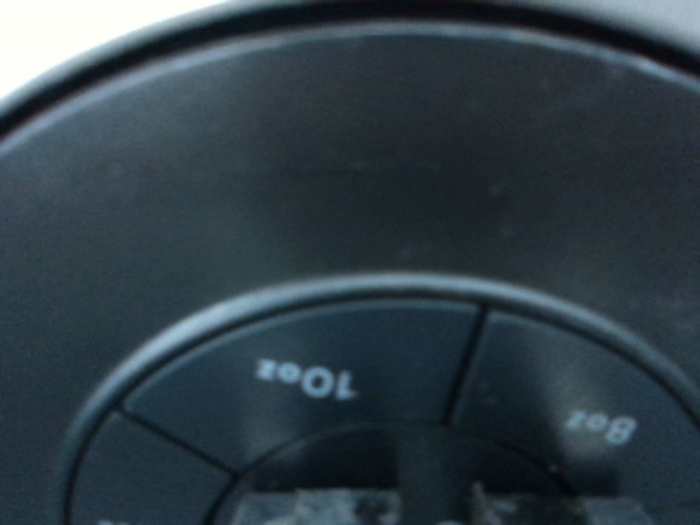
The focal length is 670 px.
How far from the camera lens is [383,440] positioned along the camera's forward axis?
0.201ft

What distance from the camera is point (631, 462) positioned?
0.203 feet

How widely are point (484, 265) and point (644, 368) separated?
1.7cm

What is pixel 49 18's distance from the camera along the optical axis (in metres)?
0.043

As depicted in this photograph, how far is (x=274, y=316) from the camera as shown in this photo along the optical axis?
54 millimetres

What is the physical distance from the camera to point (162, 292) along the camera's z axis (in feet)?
0.174

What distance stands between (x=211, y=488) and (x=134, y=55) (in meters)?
0.040

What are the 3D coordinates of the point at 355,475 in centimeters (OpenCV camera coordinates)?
(-0.1, 2.0, 6.4)

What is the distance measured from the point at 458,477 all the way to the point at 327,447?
13 millimetres

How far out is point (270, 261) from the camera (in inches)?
2.04

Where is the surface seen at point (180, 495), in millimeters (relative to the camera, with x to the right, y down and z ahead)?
(-17, 22, 63)

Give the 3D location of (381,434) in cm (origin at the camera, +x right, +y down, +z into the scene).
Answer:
(0.2, 1.6, 6.1)

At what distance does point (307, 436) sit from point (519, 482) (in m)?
0.021

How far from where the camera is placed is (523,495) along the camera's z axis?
0.064 meters

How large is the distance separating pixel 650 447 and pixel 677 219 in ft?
0.075

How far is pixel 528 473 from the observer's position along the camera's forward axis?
0.063 m

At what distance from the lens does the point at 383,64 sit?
44mm
